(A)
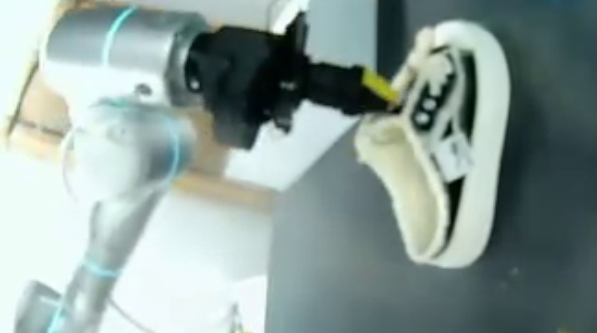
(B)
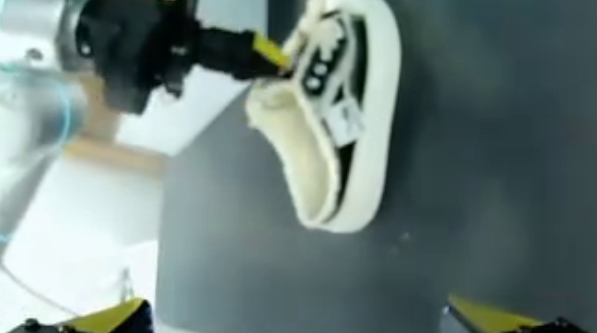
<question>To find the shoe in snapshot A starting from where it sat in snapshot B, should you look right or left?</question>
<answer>right</answer>
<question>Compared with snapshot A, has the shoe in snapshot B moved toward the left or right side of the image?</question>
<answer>left</answer>
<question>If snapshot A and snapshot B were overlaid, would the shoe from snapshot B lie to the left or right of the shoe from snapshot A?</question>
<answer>left</answer>
